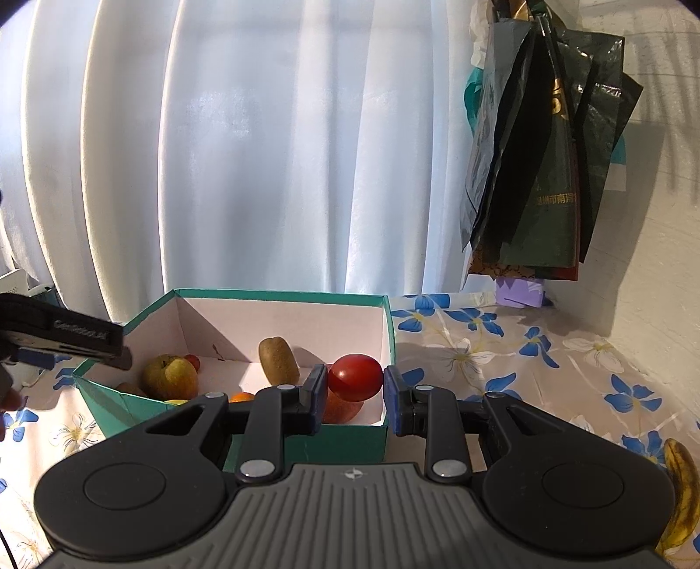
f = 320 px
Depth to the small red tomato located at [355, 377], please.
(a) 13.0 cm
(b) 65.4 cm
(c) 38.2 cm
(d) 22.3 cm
a
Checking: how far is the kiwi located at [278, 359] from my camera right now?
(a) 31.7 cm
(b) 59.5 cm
a
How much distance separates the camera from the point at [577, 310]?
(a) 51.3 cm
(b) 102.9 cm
a
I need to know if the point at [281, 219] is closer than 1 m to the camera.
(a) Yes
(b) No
a
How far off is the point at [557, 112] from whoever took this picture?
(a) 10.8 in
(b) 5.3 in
a
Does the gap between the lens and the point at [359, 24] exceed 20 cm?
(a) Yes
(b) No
a
